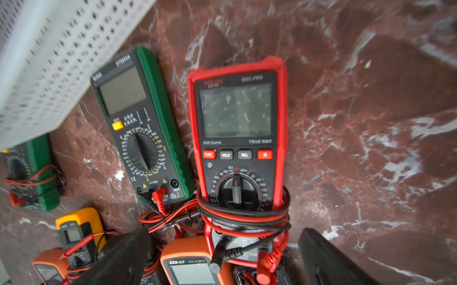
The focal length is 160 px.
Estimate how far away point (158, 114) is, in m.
0.177
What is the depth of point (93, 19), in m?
0.134
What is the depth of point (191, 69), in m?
0.182
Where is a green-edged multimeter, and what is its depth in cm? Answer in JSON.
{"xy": [34, 194], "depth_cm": 26.9}
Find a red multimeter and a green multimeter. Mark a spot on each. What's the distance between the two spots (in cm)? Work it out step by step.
Red multimeter: pixel (237, 95), depth ≈ 12.7 cm
Green multimeter: pixel (127, 84), depth ≈ 17.9 cm
Difference in the image plane ≈ 12.0 cm
Depth difference = 17.9 - 12.7 = 5.2 cm
Straight-line distance = sqrt(difference in the image plane^2 + depth difference^2) = sqrt(12.0^2 + 5.2^2) = 13.1 cm
